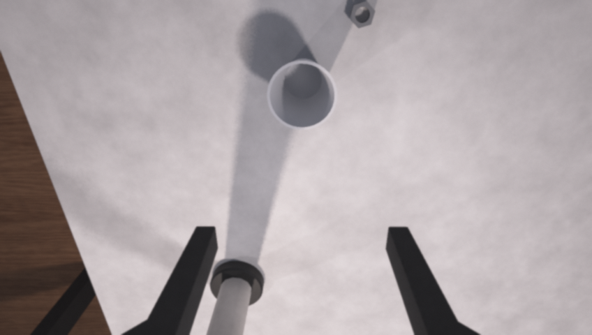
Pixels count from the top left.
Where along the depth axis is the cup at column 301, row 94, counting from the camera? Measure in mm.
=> 456 mm
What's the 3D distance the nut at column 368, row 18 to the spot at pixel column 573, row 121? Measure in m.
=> 0.309 m
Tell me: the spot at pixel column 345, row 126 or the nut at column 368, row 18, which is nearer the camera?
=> the nut at column 368, row 18
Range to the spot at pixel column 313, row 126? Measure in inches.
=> 15.5 in
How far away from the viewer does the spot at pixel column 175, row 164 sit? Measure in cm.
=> 51.2 cm
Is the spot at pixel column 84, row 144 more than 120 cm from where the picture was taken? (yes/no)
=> no
